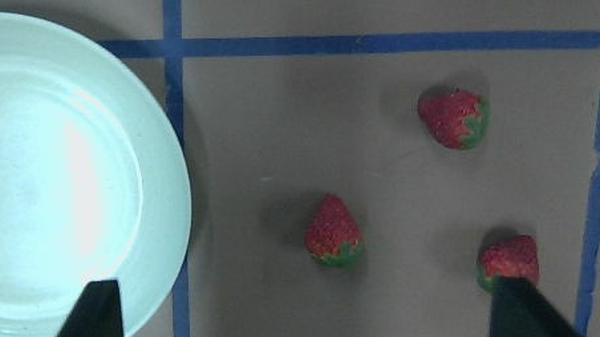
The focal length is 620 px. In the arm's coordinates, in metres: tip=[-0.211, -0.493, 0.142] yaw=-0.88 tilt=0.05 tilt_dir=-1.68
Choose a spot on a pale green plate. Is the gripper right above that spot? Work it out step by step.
Pale green plate: at (5, 170)
Spot straight below the gripper: (277, 133)
Error right in the image ≈ -0.148 m
Error up in the image ≈ -0.017 m
Image right, in the arm's axes = (cos(yaw), sin(yaw)) = (cos(-0.88), sin(-0.88)) = (0.637, -0.771)
Image up, in the arm's axes = (-sin(yaw), cos(yaw)) = (0.771, 0.637)
Move = error right × image right + error up × image up = -0.148 × (0.637, -0.771) + (-0.017) × (0.771, 0.637) = (-0.107, 0.103) m
Target = tip + move = (-0.211, -0.493) + (-0.107, 0.103) = (-0.318, -0.390) m
Distance to move = √((-0.107)² + 0.103²) = 0.149 m
Lined up (within 0.02 m)? 0.149 ≥ 0.02, so no
